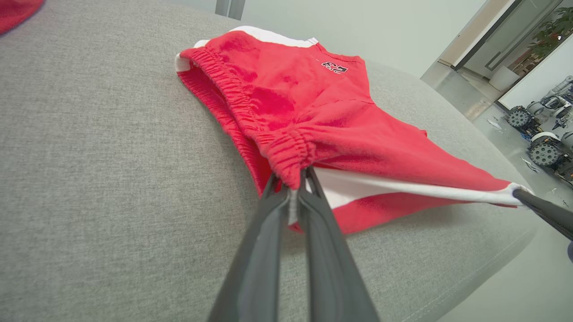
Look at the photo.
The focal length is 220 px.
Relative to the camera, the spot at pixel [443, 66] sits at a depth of 3.42 m.
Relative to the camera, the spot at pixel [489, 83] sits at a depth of 3.91 m.
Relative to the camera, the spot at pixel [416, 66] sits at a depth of 1.03 m.
